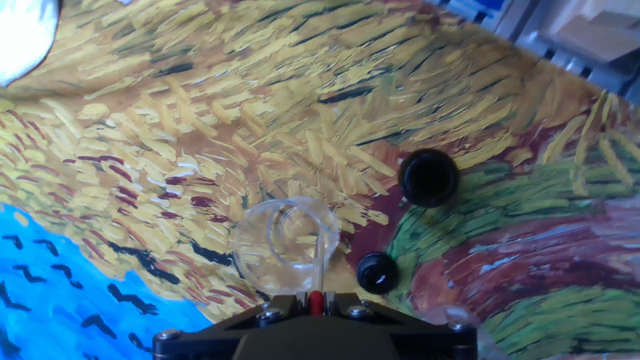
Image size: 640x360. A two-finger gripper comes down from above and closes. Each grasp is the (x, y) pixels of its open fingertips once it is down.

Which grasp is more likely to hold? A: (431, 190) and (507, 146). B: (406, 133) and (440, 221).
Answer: B

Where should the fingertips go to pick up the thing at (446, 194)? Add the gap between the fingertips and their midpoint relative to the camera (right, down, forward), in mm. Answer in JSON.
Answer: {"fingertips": [[421, 216], [429, 138]], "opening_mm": 71, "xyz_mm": [93, 2, 409]}

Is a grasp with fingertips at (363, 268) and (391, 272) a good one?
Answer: No

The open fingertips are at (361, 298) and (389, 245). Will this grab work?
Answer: Yes

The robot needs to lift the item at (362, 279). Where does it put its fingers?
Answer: [[347, 269], [407, 277]]

